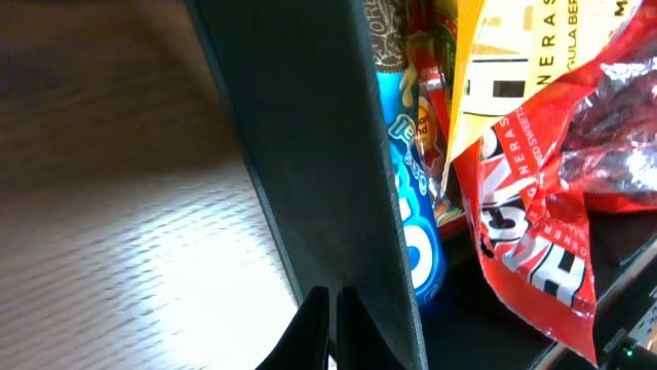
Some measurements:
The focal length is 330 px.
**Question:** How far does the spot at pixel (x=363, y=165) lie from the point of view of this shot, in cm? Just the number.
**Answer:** 6.5

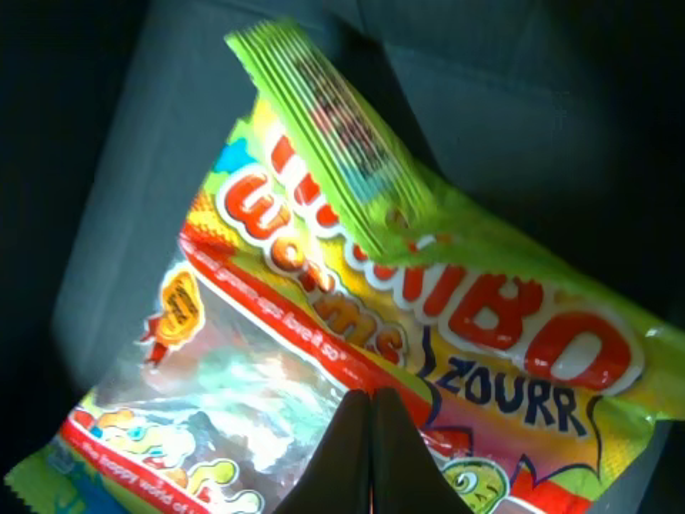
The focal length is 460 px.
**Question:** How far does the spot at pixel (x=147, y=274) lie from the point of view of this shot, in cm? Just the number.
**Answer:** 15.4

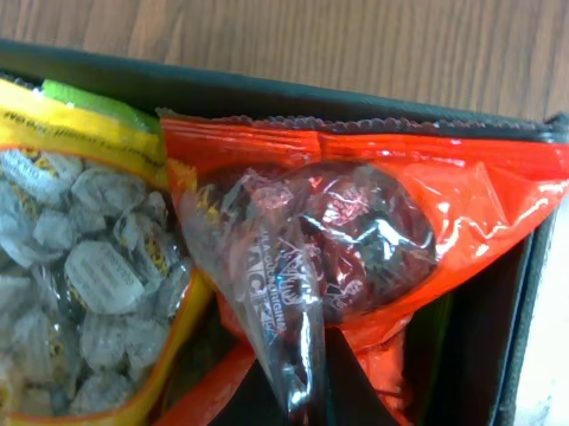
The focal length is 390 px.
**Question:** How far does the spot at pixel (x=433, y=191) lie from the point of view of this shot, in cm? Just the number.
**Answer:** 8.1

